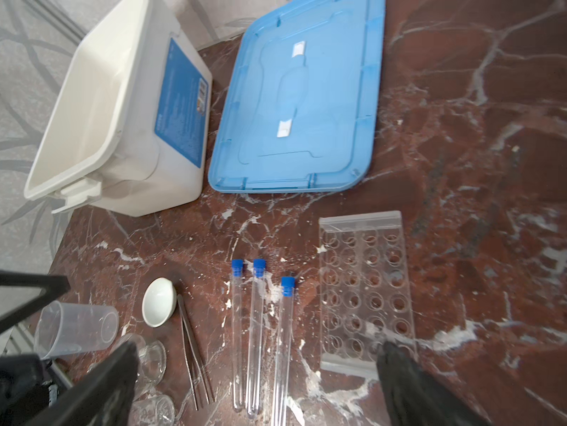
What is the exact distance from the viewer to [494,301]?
0.219 metres

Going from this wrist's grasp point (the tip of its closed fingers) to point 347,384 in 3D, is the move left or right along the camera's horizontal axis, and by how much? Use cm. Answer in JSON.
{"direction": "right", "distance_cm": 7.3}

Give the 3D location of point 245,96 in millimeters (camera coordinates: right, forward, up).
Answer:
(-70, 420, 192)

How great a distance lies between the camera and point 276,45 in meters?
0.427

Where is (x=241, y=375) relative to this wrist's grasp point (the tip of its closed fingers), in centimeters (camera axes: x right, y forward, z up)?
(-3.8, 18.7, -13.0)

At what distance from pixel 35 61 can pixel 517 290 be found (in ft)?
3.256

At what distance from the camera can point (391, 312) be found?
24.1cm

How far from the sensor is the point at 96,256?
485 mm

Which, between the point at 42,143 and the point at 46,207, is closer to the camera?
the point at 42,143

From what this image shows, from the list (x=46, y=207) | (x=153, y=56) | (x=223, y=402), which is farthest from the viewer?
(x=46, y=207)

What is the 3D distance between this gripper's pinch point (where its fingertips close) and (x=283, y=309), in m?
0.193

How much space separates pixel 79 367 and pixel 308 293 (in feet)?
1.525

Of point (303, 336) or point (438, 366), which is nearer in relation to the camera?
point (438, 366)

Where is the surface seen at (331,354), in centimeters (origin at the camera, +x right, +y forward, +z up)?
(4.4, 23.5, -12.6)

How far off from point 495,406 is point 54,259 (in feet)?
2.782

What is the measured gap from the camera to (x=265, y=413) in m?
0.258

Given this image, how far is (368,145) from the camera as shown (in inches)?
11.79

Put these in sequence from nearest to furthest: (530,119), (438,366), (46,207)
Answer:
(438,366) → (530,119) → (46,207)

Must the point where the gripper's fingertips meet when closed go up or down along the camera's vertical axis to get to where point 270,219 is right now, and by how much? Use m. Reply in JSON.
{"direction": "up", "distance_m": 0.043}

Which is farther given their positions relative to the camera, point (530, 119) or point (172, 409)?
point (172, 409)

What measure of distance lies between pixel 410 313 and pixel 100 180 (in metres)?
0.373

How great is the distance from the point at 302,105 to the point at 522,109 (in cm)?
22.9

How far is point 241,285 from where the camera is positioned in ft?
1.041

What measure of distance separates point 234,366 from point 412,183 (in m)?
0.283

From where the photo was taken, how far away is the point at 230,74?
473mm

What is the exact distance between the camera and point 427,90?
0.976 ft

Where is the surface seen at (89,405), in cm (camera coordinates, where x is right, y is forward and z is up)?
(-5.5, 6.1, -5.1)
